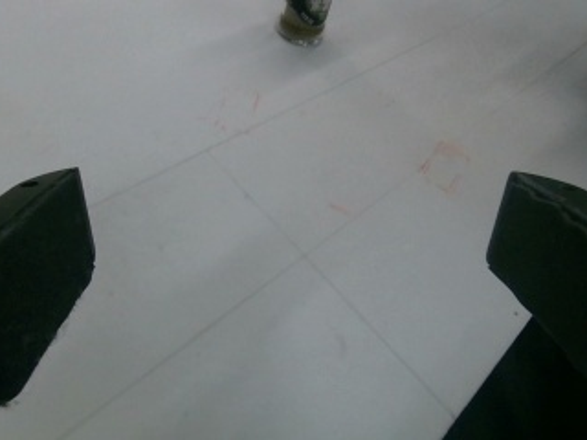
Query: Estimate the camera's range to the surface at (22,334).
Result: about 0.062 m
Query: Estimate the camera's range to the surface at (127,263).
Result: about 0.195 m
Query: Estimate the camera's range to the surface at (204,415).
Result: about 0.167 m
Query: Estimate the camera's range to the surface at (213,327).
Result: about 0.189 m
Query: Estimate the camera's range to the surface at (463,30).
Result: about 0.408 m
